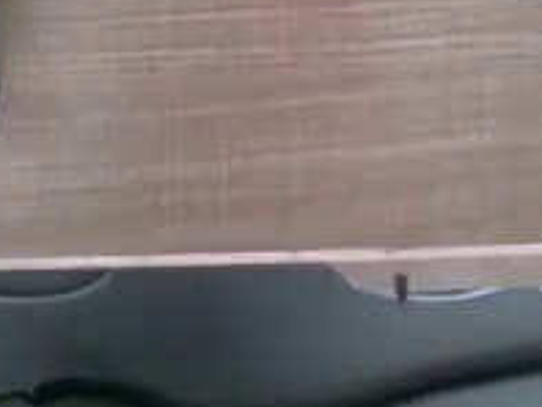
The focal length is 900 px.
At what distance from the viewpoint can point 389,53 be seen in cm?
29.5

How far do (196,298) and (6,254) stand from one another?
69.3 centimetres

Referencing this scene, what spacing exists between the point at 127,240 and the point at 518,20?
14.7 cm

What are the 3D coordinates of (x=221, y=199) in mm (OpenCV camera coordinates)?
(-16, -2, 293)

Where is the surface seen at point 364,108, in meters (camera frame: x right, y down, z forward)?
(0.031, -0.032, 0.293)

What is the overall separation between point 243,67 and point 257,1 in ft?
0.077

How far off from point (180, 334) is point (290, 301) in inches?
4.84

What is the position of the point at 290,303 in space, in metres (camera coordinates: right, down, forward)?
(0.021, 0.105, 0.979)

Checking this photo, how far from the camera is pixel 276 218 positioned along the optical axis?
0.291m

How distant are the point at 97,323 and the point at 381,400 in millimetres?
320

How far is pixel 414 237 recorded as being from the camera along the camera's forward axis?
0.286 metres

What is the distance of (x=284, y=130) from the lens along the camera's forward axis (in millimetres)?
294

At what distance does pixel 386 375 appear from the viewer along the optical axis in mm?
1006

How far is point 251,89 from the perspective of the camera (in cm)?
29.7

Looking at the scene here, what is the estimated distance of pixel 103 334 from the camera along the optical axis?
3.262ft

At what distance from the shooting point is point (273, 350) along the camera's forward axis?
0.973 m

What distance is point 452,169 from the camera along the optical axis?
0.288 m
